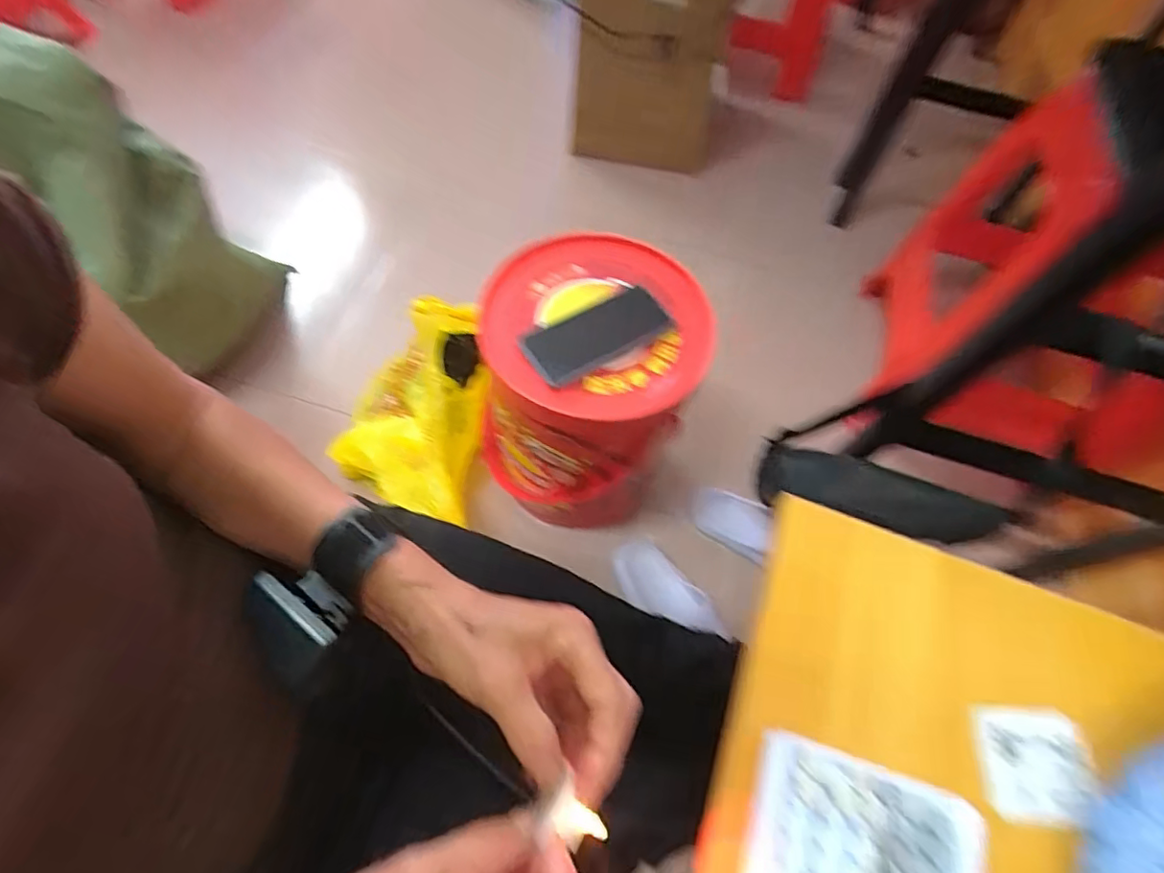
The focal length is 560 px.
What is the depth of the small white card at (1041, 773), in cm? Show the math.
Opposite edges: (979, 766), (1095, 766)
True span ≈ 6.1 cm
Span in pixels = 1095 - 979 = 116 px
Depth = focal length * true span / span in pixels = 560 * 6.1 / 116 = 29.4 cm
